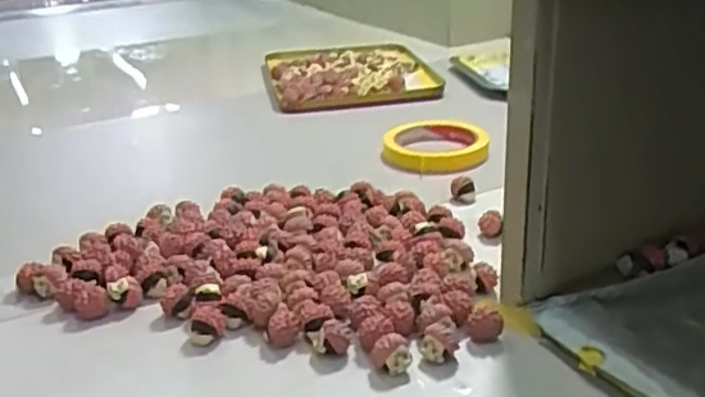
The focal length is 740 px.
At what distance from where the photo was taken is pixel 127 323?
1.485 ft

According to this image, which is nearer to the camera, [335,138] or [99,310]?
[99,310]

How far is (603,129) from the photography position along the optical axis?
45.2 centimetres

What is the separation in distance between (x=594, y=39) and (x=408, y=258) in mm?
173

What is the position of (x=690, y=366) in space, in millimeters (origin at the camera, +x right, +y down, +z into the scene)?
(170, 85, 371)

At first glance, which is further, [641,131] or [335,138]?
[335,138]

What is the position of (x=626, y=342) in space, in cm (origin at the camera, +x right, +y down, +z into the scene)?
(14.3, 7.5, 38.5)

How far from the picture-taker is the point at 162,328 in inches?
17.53

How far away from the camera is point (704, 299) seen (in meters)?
0.430

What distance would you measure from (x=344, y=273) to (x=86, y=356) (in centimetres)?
16.1

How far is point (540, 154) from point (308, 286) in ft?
0.518

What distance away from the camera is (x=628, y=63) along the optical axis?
45.0 centimetres

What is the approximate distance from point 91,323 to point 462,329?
22.5cm

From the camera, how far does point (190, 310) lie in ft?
1.439

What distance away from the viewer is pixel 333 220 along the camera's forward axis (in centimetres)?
53.4

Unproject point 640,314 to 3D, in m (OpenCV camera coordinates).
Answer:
(0.160, 0.064, 0.410)

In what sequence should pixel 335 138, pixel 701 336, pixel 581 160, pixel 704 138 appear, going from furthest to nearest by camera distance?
pixel 335 138, pixel 704 138, pixel 581 160, pixel 701 336

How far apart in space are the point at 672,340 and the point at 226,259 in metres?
0.272

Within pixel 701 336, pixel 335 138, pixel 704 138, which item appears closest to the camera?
pixel 701 336

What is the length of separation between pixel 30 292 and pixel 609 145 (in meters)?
0.386

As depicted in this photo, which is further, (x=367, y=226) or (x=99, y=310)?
(x=367, y=226)

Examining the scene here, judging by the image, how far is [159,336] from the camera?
43.9 cm

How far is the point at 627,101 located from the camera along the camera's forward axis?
46.0 cm
